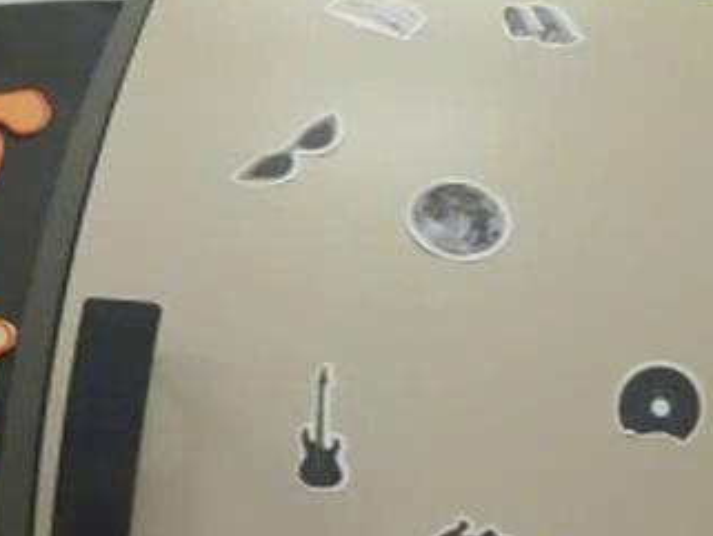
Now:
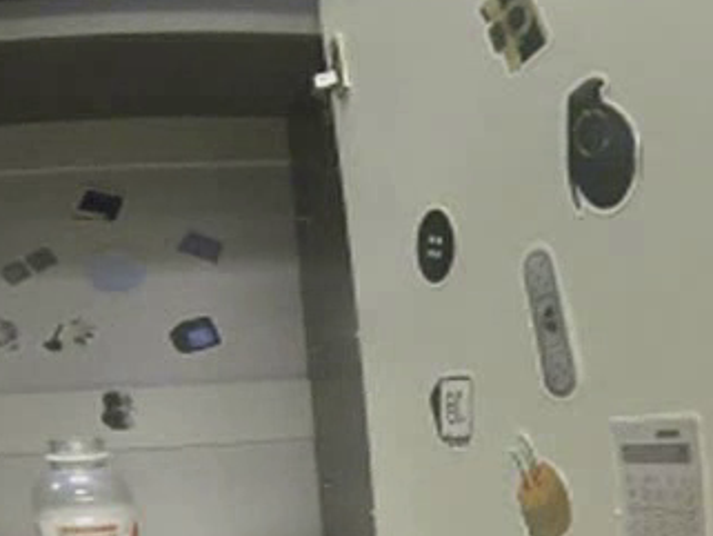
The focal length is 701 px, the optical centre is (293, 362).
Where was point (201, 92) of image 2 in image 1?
hidden
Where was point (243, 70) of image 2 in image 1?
hidden
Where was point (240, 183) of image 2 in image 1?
hidden
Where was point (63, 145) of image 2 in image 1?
hidden
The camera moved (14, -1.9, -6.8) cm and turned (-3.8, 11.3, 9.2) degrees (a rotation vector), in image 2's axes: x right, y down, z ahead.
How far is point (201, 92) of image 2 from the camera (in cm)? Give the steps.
Match in image 1: hidden, so can't triangulate
Estimated depth ≈ 67.0 cm
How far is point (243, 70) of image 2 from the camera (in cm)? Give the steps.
Match in image 1: hidden, so can't triangulate
Estimated depth ≈ 61.5 cm
